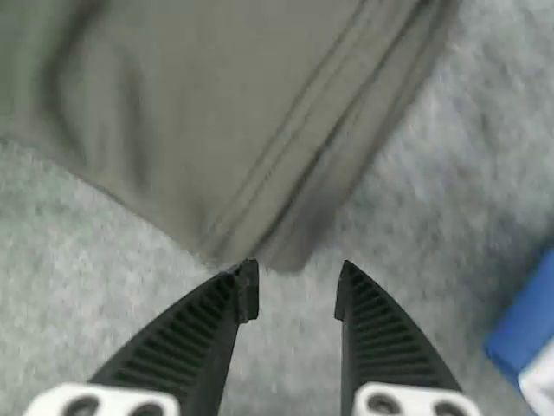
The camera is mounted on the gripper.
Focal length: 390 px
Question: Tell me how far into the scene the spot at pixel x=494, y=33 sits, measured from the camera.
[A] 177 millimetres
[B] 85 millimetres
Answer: A

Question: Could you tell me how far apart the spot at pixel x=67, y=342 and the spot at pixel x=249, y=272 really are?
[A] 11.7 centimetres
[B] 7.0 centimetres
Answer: A

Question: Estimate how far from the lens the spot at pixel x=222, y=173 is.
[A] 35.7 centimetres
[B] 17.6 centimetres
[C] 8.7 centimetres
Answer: B

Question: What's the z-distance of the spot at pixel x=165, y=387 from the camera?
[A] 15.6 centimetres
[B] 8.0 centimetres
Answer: B

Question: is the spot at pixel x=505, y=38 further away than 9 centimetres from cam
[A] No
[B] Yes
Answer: B

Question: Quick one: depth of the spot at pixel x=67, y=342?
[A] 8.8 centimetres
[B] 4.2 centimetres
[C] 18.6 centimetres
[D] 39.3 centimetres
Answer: C

